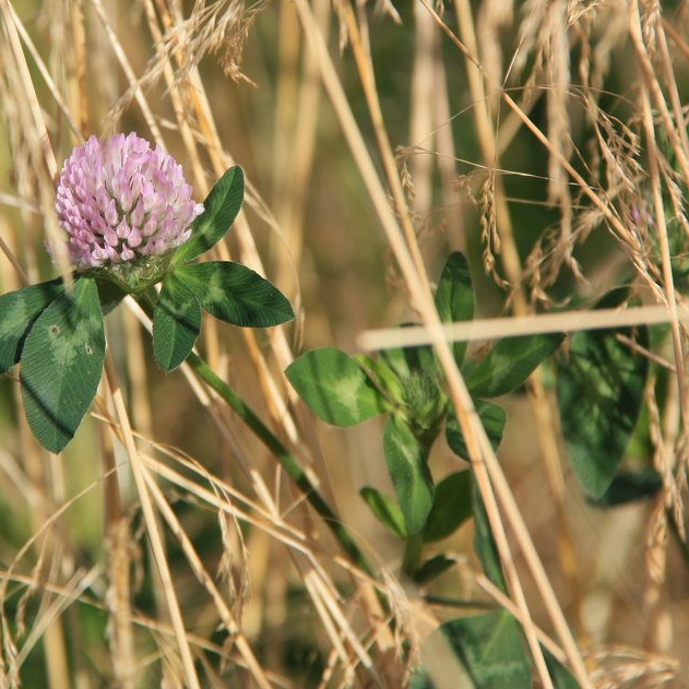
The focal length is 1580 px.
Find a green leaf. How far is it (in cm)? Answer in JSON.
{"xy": [62, 365], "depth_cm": 26.2}
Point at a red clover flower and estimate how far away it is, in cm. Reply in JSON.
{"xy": [122, 204], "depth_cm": 26.4}
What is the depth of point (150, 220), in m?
0.265
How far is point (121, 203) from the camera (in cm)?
26.4
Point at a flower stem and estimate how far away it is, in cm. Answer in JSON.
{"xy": [272, 447], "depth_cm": 28.3}
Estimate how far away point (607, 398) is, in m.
0.281
